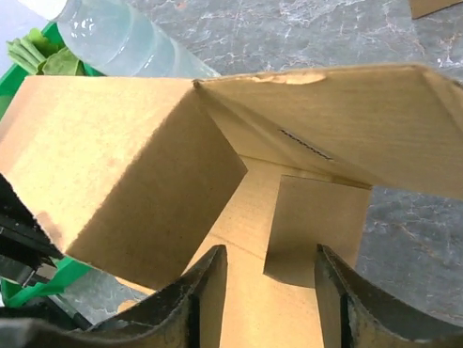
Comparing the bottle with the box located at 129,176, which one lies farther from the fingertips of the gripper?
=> the bottle
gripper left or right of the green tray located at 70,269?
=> right
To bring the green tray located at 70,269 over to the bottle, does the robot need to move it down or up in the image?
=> up
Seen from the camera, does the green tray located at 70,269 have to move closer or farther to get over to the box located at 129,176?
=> closer
